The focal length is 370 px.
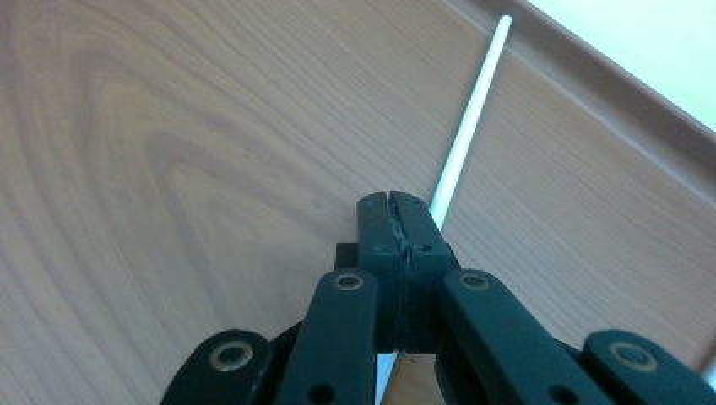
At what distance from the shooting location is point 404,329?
78mm

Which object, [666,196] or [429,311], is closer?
[429,311]

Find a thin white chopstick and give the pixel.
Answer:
(471, 102)

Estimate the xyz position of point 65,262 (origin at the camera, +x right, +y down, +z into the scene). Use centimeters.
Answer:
(-9.5, 2.0, 11.8)

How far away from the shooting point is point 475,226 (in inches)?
4.52

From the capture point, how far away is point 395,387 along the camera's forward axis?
10.2 centimetres

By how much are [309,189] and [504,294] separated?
7.2 cm

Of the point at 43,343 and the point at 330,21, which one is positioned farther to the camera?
the point at 330,21

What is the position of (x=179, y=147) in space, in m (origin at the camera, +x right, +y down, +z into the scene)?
(-0.062, -0.019, 0.127)

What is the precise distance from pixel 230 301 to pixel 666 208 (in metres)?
0.138

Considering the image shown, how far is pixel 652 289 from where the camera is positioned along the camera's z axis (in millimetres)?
107

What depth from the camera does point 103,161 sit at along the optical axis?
127 mm

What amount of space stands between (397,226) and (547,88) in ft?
0.275

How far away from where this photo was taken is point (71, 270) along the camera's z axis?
0.117 m

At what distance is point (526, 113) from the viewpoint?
0.410 feet

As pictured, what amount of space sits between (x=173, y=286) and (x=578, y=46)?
154 millimetres

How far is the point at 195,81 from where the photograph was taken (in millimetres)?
134

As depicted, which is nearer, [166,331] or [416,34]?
[166,331]
